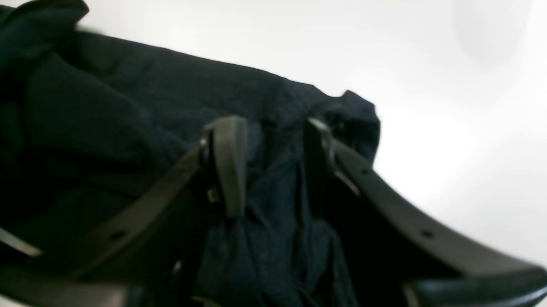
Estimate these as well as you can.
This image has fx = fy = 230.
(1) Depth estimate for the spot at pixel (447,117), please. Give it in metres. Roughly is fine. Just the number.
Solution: 0.21
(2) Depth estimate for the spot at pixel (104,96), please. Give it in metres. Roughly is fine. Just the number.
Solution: 0.16
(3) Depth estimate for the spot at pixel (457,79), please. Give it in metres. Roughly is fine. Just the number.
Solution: 0.22
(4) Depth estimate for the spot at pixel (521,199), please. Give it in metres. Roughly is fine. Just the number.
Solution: 0.21
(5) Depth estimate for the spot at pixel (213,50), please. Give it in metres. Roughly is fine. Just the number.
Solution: 0.21
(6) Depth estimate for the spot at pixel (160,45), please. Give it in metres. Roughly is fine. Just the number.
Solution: 0.20
